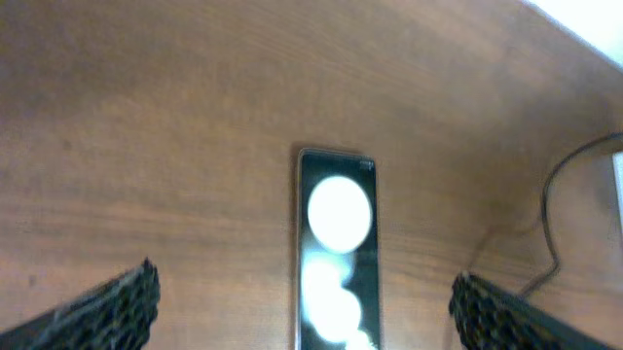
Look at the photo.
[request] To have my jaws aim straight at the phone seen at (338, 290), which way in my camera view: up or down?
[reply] Down, in the camera frame.
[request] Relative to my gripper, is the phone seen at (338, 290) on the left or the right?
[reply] Right, no doubt.
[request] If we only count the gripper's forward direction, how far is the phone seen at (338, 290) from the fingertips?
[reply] It's 11 centimeters.
